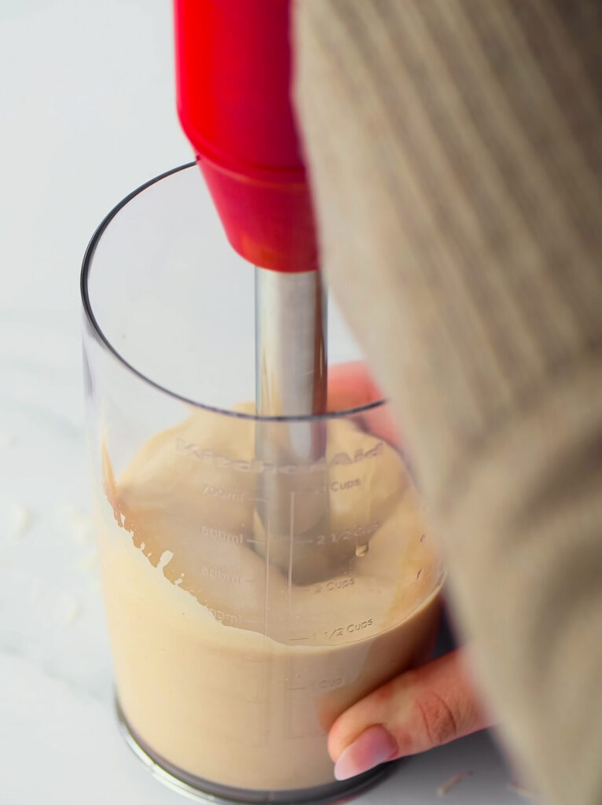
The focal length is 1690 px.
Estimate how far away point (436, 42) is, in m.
0.34
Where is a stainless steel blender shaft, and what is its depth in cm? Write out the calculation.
Position in the image: (291, 398)
Edges: (289, 275), (294, 579)
Apparent size = √((294 - 289)² + (579 - 275)²) = 304 px
Actual size ≈ 9.0 cm
Depth = focal length · actual size / apparent size = 1690 · 9.0 / 304 = 50.0 cm
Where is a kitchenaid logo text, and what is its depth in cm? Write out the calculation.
Position in the image: (270, 464)
Edges: (175, 448), (379, 455)
Apparent size = √((379 - 175)² + (455 - 448)²) = 204 px
Actual size ≈ 6.0 cm
Depth = focal length · actual size / apparent size = 1690 · 6.0 / 204 = 49.7 cm
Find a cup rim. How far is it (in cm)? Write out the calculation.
Position in the image: (137, 372)
Edges: (89, 244), (316, 420)
Apparent size = √((316 - 89)² + (420 - 244)²) = 287 px
Actual size ≈ 8.6 cm
Depth = focal length · actual size / apparent size = 1690 · 8.6 / 287 = 50.6 cm
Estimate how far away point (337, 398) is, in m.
0.60
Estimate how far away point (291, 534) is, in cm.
50.8
